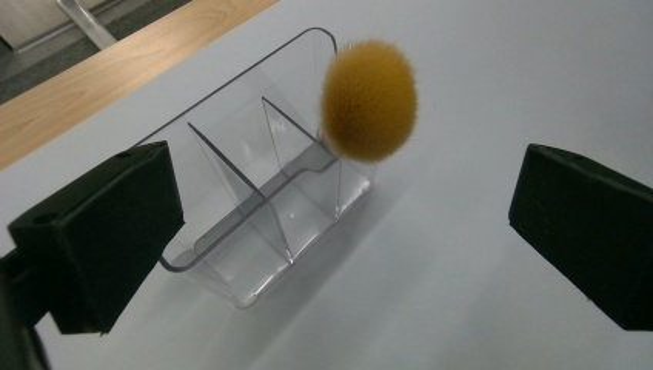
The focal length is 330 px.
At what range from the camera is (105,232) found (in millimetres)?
63

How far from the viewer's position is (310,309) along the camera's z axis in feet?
0.676

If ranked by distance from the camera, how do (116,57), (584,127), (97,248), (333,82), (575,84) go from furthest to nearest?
1. (116,57)
2. (575,84)
3. (584,127)
4. (333,82)
5. (97,248)

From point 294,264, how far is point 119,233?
16.0cm

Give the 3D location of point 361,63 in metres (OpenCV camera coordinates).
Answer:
(0.009, -0.031, 0.086)

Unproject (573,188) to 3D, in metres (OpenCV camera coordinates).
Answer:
(0.053, 0.001, 0.071)

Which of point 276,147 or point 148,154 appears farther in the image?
point 276,147

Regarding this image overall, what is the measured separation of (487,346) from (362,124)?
17.5 cm

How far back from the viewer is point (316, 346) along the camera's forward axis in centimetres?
19.6

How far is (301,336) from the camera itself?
0.652 feet

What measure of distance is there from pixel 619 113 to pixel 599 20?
0.394 feet

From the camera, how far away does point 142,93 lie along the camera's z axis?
0.291 m

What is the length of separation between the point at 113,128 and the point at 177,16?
0.564 feet

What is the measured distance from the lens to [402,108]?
3.53 inches

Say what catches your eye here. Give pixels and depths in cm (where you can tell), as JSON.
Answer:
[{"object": "orange fuzzy ball", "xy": [370, 100], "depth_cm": 8.7}, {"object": "clear divided holder", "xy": [264, 191]}]

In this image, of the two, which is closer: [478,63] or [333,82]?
[333,82]

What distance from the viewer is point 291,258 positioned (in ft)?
0.703

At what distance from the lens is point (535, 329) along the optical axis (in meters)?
0.198
